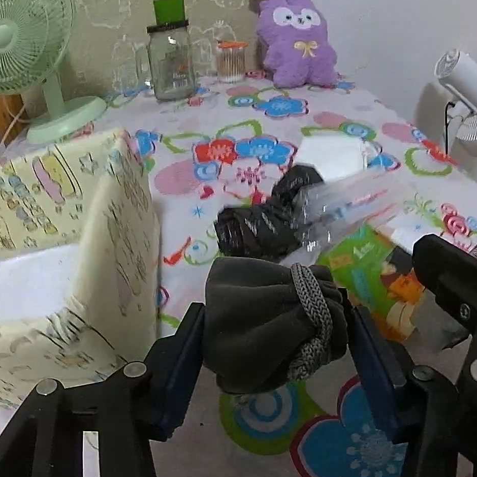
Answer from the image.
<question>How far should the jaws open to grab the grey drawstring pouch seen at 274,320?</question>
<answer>Approx. 5.0 centimeters.</answer>
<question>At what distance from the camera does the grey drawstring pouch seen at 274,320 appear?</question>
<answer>Approx. 10.4 centimeters.</answer>
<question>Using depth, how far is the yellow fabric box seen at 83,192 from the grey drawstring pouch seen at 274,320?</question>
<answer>Approx. 18.0 centimeters.</answer>
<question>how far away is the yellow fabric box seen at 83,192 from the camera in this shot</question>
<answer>Approx. 19.8 centimeters.</answer>
